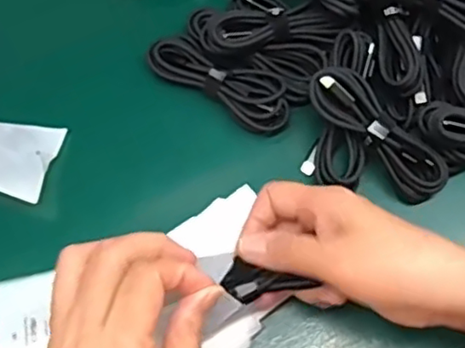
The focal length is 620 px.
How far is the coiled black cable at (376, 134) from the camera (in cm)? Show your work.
Opposite edges: (311, 81), (429, 199)
Actual size ≈ 11.2 cm
Size in pixels = √((429 − 311)² + (199 − 81)²) = 167 px
Depth = focal length × actual size ÷ size in pixels = 620 × 11.2 ÷ 167 = 41.6 cm
